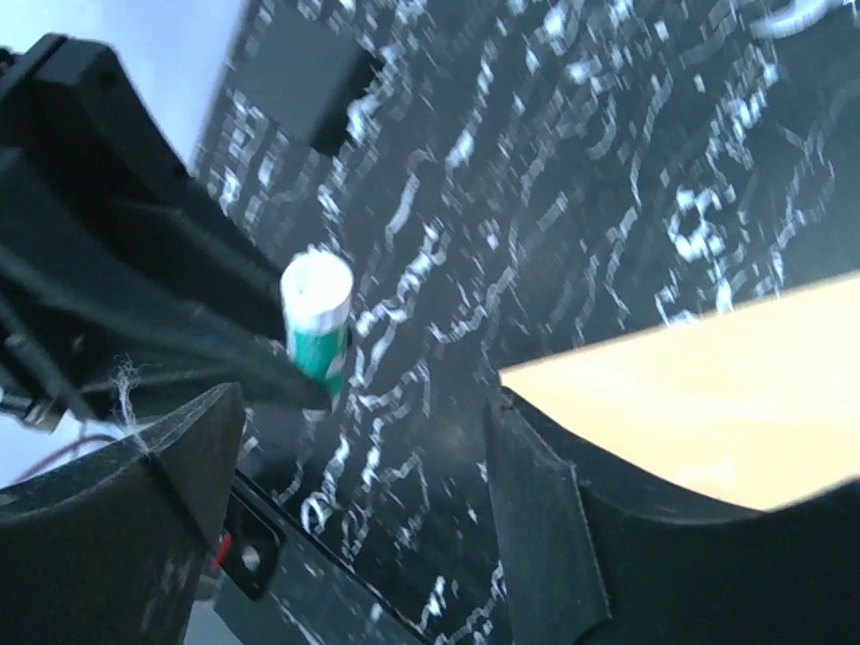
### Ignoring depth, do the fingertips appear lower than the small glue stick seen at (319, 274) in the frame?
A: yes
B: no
A

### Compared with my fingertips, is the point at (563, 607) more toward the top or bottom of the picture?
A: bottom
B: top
A

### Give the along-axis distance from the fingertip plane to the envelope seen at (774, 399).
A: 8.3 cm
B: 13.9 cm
A

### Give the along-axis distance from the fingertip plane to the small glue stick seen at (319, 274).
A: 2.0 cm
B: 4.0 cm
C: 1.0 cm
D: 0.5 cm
B

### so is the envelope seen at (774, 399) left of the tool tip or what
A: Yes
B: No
B

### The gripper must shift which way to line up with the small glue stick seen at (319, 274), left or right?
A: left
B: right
A

